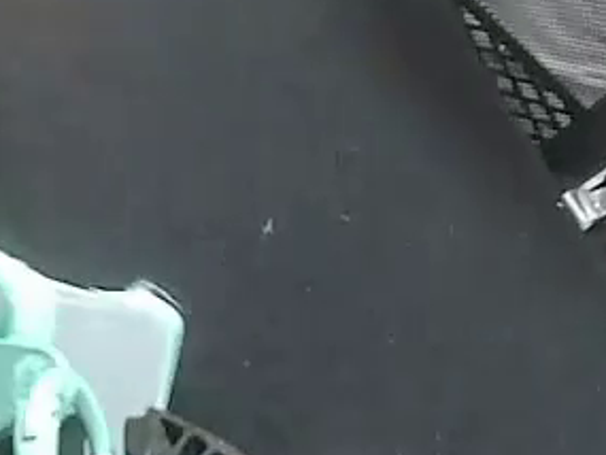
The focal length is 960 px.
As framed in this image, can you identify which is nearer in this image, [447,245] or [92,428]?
[92,428]

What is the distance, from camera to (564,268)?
1.637 ft

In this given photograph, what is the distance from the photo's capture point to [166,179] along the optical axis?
15.78 inches

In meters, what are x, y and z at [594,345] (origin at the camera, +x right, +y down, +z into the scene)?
(0.139, 0.057, 0.483)

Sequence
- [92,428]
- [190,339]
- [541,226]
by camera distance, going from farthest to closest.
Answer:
[541,226]
[190,339]
[92,428]

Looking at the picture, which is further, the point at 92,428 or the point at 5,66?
the point at 5,66

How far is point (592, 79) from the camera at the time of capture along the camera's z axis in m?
0.697

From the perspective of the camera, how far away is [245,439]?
36.2 cm

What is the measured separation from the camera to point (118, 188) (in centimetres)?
38.6

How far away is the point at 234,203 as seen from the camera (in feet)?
1.354

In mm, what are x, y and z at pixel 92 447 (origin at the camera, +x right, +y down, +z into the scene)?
(-27, 28, 121)

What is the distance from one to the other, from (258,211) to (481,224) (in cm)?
12.4

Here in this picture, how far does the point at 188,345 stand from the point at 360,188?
127 mm

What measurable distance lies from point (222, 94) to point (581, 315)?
0.675ft

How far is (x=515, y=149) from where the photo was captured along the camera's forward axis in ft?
1.717

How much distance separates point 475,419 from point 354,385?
61 mm

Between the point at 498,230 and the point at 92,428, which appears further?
the point at 498,230

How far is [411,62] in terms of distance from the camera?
1.681 feet

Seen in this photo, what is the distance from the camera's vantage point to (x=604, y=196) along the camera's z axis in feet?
2.682

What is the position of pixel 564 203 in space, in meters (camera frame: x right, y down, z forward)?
(0.133, -0.012, 0.522)

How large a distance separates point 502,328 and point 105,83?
0.695ft

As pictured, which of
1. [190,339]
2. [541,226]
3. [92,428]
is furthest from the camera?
[541,226]

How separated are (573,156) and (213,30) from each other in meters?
0.350
